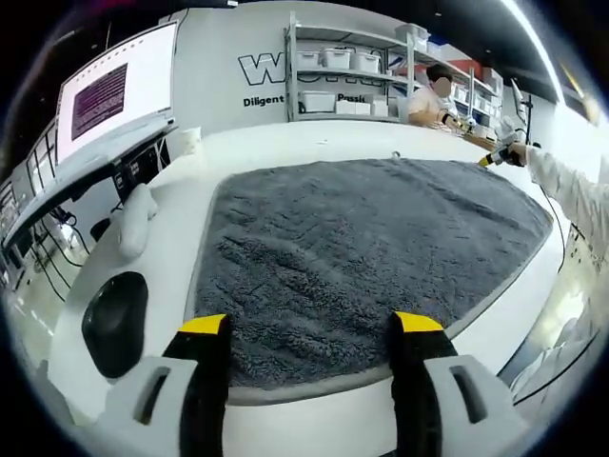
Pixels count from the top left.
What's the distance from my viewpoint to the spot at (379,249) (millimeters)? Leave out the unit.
177

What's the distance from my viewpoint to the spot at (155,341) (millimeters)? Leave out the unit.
100

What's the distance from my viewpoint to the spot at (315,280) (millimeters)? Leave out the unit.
151

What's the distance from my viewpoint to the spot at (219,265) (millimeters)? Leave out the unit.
164

